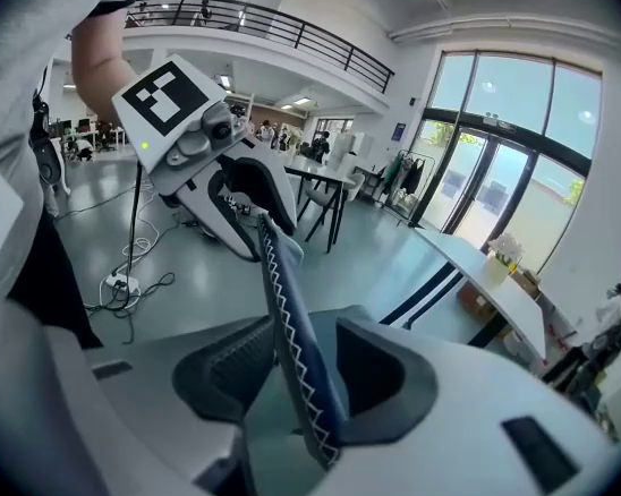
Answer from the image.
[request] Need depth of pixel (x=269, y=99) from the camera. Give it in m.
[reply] That's 4.604 m.
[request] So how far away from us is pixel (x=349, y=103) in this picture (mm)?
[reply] It's about 4054 mm away.
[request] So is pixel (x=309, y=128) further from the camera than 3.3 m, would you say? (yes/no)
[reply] yes
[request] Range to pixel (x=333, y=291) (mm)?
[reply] Around 1383 mm.
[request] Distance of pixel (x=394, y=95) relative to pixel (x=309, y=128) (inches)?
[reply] Around 115.4 in, point to point.
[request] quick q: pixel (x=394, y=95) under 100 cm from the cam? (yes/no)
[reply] no
